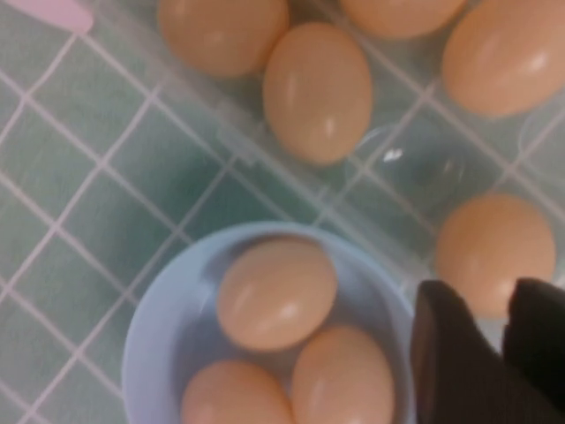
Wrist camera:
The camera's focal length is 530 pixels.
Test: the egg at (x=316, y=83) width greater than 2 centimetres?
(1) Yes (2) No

1

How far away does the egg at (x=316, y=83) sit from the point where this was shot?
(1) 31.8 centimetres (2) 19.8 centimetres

2

